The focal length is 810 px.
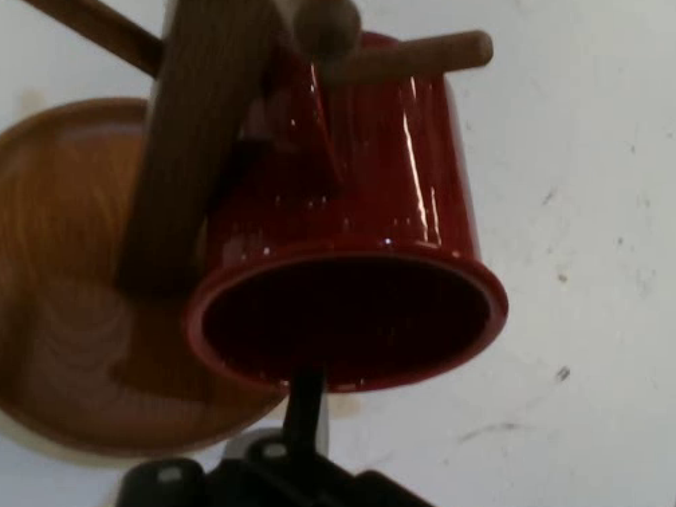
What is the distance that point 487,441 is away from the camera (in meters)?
0.351

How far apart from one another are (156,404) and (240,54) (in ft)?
0.526

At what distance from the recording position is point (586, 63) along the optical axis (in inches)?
18.97

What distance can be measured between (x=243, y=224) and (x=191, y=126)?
0.033 m

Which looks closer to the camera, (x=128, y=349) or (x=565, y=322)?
(x=128, y=349)

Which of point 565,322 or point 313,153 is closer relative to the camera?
point 313,153

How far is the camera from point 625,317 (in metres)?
0.405

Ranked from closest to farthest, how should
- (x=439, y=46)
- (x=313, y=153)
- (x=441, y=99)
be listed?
(x=439, y=46)
(x=313, y=153)
(x=441, y=99)

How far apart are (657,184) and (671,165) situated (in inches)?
0.76

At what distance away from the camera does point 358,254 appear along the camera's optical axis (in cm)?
21.8

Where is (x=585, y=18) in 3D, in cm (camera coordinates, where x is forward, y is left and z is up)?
(50.1, -15.3, 14.6)

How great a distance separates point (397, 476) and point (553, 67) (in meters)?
0.264

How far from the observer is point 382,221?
0.723ft

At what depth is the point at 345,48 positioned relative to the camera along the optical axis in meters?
0.105

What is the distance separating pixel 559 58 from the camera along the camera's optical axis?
477mm

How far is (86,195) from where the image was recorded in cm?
32.9

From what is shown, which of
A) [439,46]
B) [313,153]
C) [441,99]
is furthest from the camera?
[441,99]

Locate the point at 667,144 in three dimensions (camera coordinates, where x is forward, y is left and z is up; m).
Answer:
(0.472, -0.192, 0.064)

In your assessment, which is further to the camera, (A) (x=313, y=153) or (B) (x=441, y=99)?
(B) (x=441, y=99)

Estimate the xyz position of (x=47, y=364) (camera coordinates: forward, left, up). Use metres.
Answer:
(0.294, 0.103, -0.040)

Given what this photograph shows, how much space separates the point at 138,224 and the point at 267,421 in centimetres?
10.4

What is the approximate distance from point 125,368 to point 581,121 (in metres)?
0.291

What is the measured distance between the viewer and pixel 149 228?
0.264 metres
